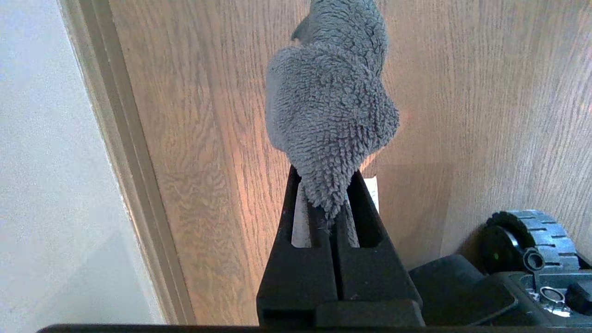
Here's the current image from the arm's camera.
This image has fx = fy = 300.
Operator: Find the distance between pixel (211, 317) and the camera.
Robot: About 63.0 centimetres from the camera.
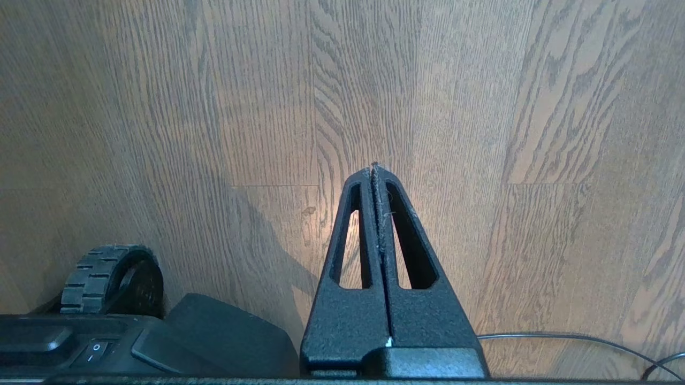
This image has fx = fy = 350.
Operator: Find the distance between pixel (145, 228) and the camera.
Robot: About 51.0 centimetres from the camera.
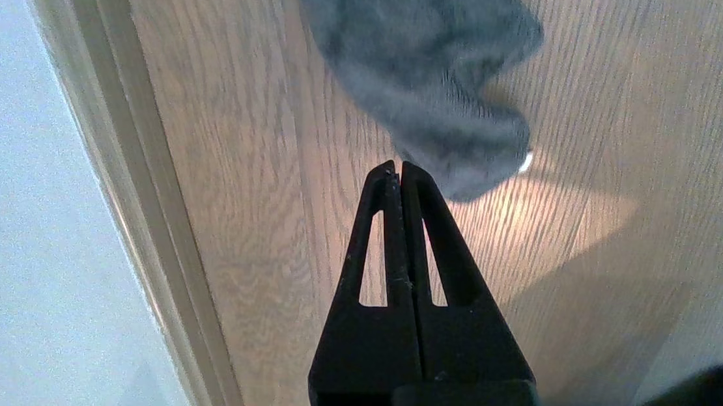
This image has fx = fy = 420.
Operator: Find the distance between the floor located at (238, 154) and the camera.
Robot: About 36.2 centimetres from the camera.
